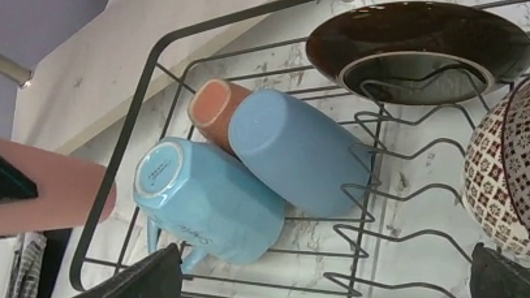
**In Hebrew reading order, which of the blue cup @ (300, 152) or the light-blue mug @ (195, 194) would be read last?**
The light-blue mug

**If a robot mixed up left and right and fetched what it thought was the right one of the light-blue mug and the blue cup in this image, which would it bring, the light-blue mug or the blue cup?**
The light-blue mug

**A hand reaching in from which edge of the photo is less likely to knock the dark plate @ (395, 52), right or left?**
Left

